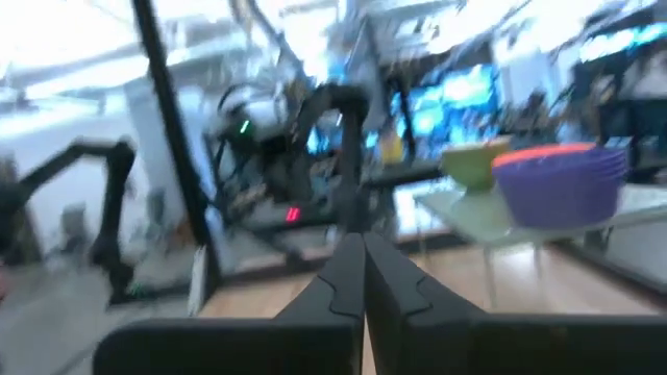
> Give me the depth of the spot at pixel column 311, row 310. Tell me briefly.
The distance between the lens and the spot at pixel column 311, row 310 is 6.0 centimetres.
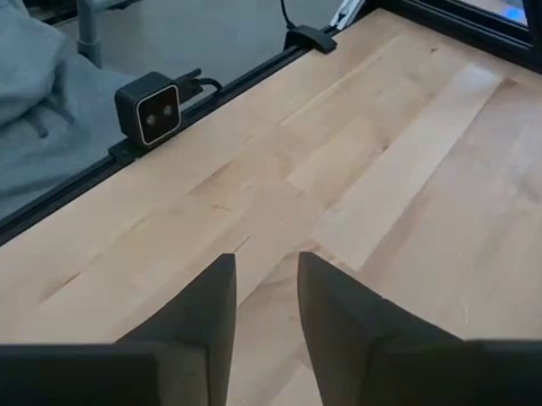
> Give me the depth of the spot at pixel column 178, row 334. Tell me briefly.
The distance between the lens and the spot at pixel column 178, row 334 is 5.9 centimetres.
